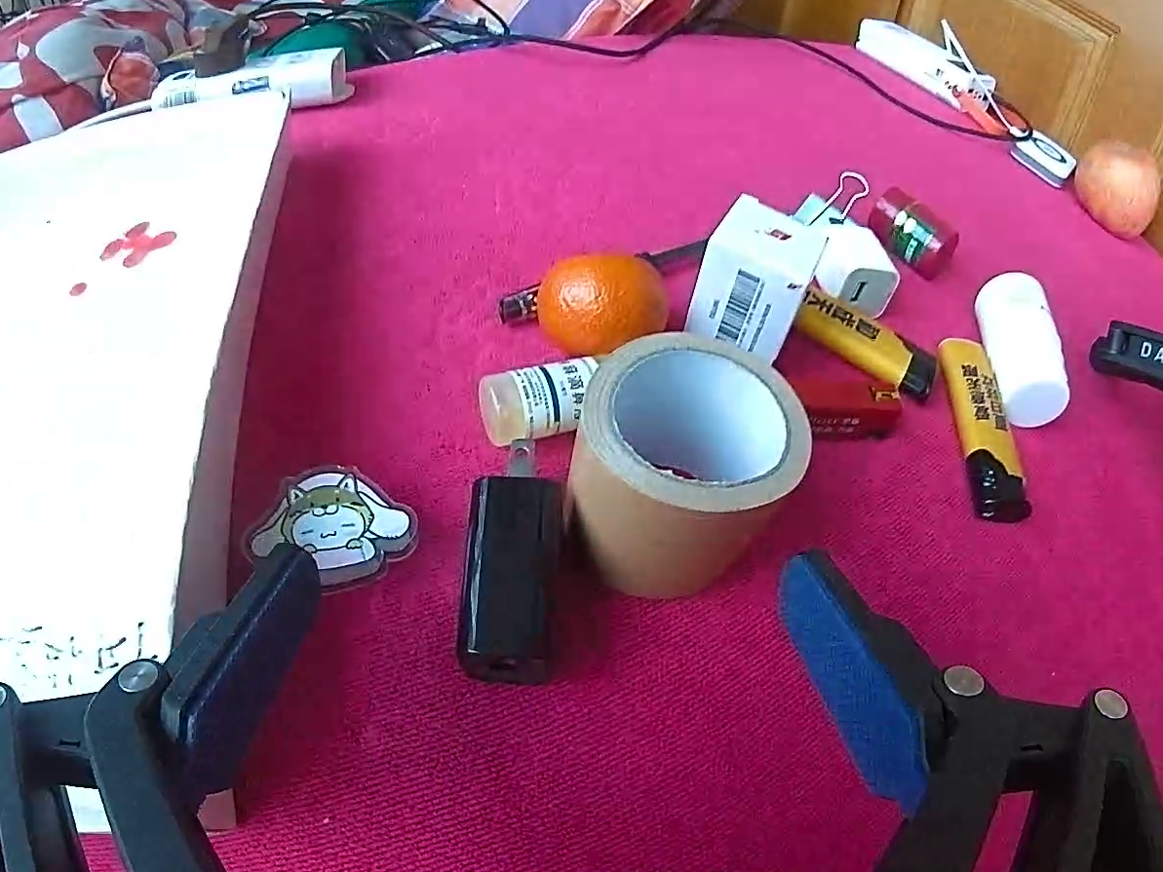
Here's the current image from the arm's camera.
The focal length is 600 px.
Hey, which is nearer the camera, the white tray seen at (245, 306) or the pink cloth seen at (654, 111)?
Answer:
The white tray.
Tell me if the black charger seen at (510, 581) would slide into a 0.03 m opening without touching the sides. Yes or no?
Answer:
Yes.
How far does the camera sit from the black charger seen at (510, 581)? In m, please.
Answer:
Approx. 0.123 m.
